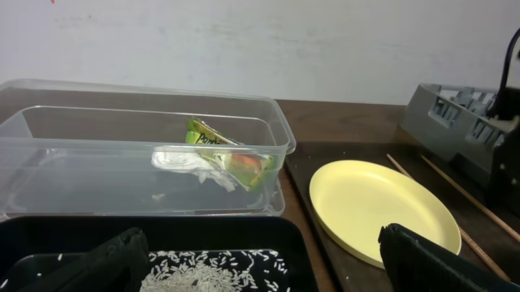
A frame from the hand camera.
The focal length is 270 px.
- left or right of the jaws: the black tray at (36,238)
= left
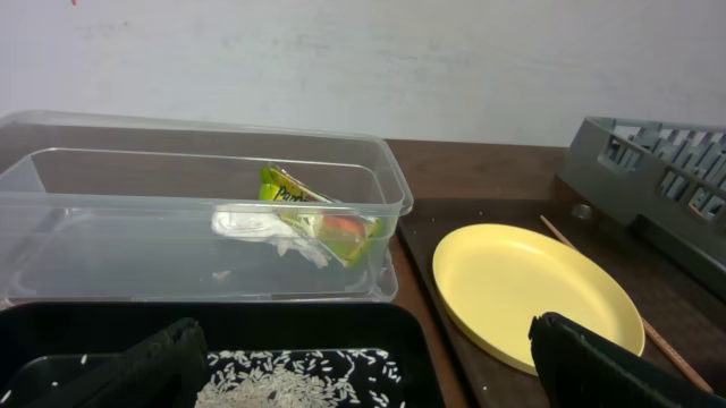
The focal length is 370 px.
- left or right of the jaws: the black tray at (53,332)
= left
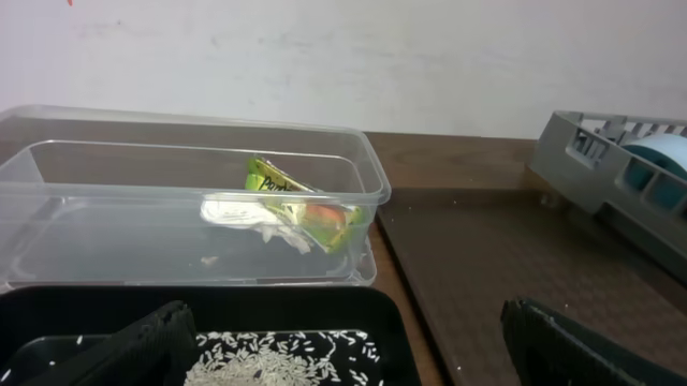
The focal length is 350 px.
- left or right of the jaws: the black tray at (48,314)
= left
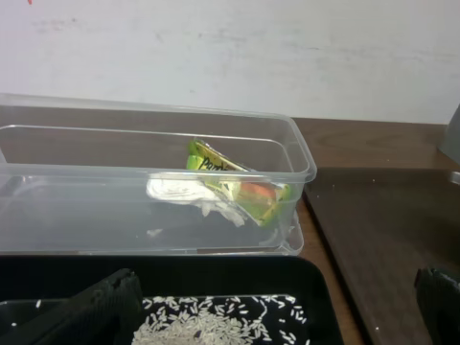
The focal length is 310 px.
- left or right of the jaws: the black tray at (11,281)
= left
